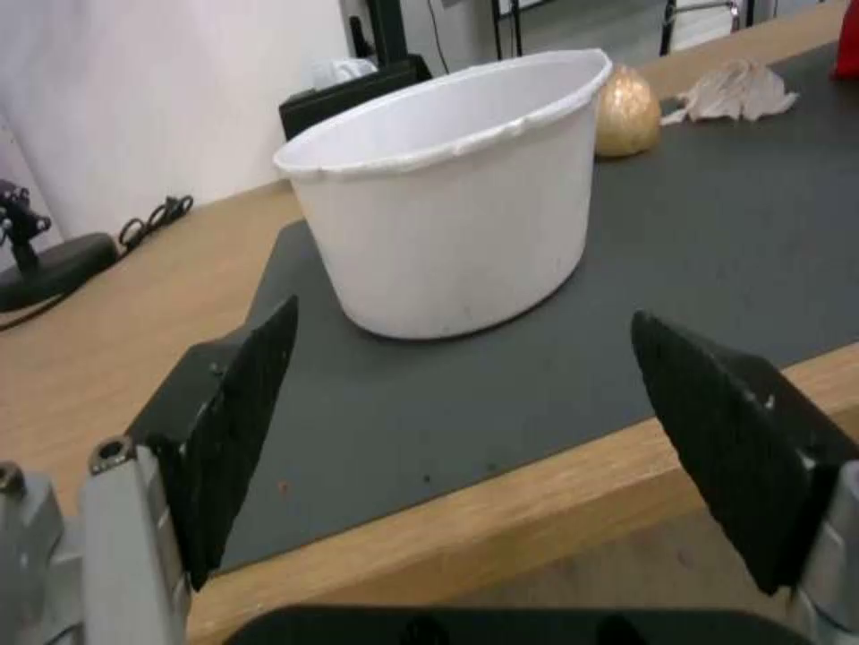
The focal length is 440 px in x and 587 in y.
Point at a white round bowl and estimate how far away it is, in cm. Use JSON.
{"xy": [455, 192], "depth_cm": 21.3}
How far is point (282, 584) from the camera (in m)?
0.17
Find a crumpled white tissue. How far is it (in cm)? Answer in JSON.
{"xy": [735, 90], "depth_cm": 44.2}
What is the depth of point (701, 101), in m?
0.45
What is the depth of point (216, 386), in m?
0.09
